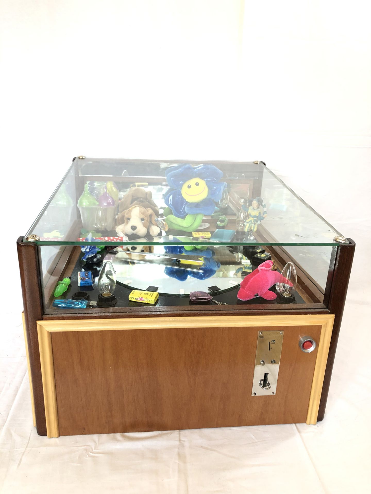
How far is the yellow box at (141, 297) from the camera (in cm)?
122.3
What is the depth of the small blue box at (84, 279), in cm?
130.5
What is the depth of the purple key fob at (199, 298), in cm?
121.4
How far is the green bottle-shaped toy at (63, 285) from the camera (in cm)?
125.0
